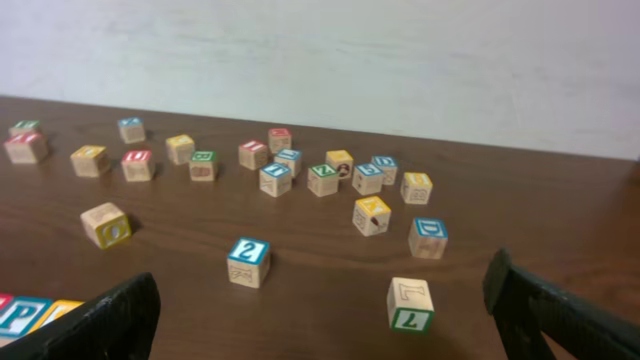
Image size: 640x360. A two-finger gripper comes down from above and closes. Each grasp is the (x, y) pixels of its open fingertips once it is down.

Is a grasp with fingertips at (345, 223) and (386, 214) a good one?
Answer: Yes

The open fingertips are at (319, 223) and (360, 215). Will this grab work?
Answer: No

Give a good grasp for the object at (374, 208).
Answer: [[339, 207], [402, 239]]

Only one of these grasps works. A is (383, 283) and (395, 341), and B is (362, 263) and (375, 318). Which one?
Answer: A

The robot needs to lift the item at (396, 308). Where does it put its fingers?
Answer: [[374, 307], [435, 315]]

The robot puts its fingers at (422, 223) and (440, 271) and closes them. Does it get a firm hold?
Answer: Yes

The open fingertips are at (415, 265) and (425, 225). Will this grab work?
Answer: Yes

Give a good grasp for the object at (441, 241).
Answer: [[400, 242], [449, 246]]

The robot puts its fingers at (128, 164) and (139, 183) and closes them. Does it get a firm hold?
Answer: Yes

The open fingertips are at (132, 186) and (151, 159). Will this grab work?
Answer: Yes

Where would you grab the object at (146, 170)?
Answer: [[118, 172], [162, 171]]

